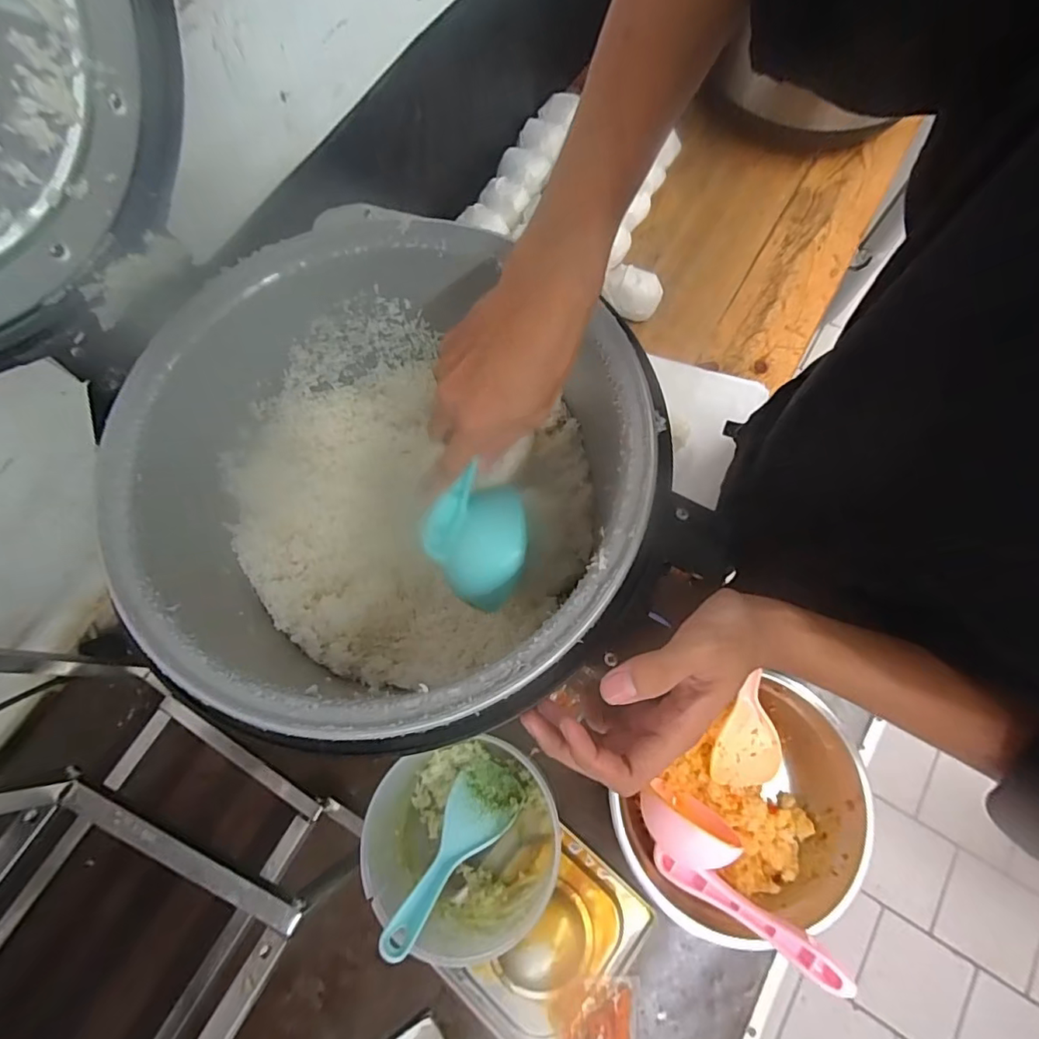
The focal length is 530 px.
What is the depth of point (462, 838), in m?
0.474
